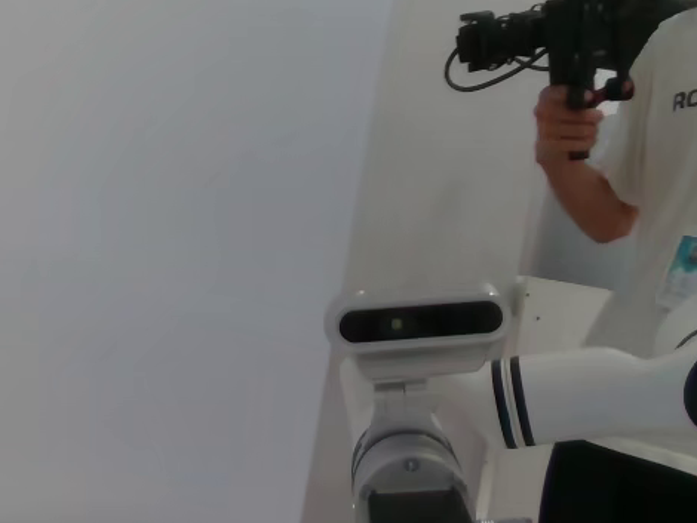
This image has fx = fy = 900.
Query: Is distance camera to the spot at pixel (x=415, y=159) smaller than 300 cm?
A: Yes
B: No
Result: A: Yes
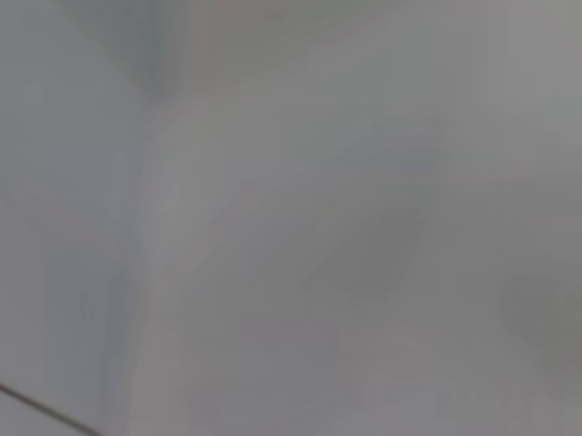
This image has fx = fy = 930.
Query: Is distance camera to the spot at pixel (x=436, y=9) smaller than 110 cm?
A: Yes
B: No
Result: A: Yes
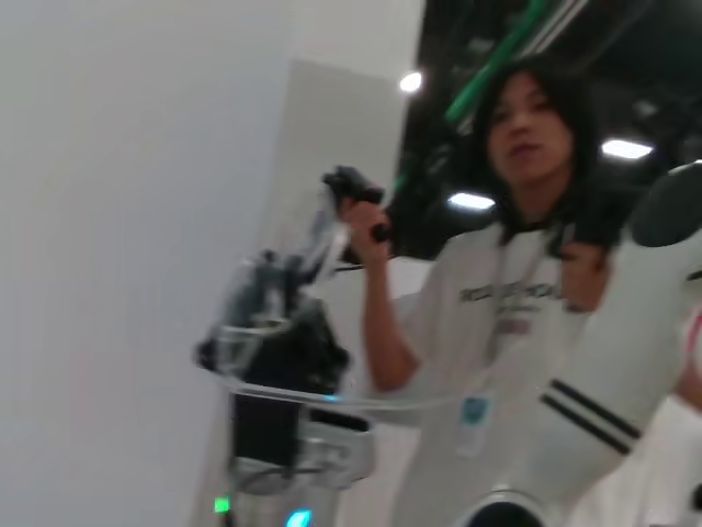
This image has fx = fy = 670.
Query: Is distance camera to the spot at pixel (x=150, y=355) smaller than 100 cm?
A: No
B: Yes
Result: B: Yes
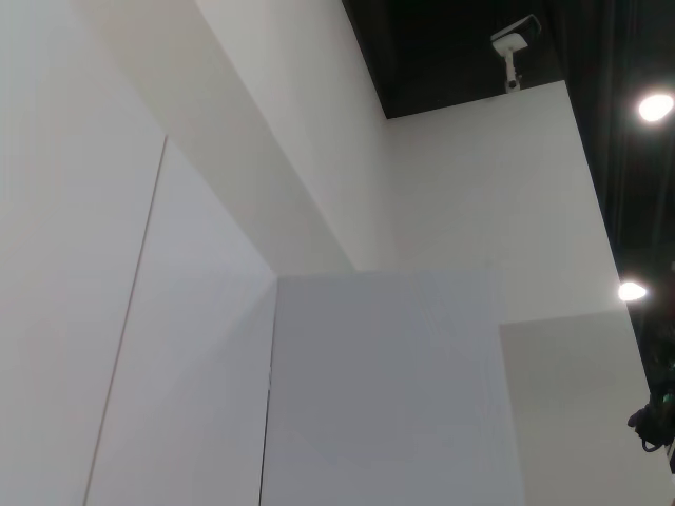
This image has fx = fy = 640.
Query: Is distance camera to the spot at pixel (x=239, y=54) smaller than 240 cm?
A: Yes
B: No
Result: A: Yes
